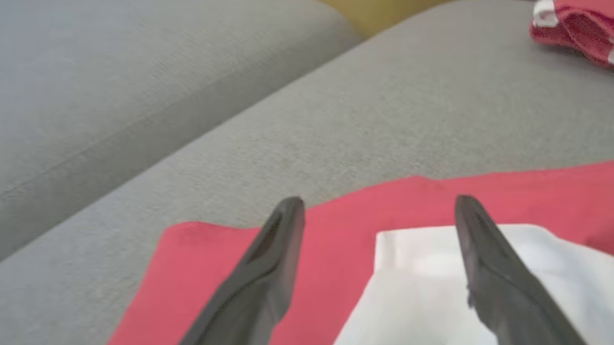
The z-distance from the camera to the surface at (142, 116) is 42.6 centimetres.
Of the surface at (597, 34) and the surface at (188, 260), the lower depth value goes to the surface at (188, 260).
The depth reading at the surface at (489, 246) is 7.8 centimetres.
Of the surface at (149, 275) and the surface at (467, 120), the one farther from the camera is the surface at (467, 120).
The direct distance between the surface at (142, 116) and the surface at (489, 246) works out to 41.0 centimetres.
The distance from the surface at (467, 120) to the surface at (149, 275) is 21.9 centimetres.
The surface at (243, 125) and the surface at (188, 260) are 14.8 centimetres apart.
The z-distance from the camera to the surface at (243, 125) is 31.9 centimetres.
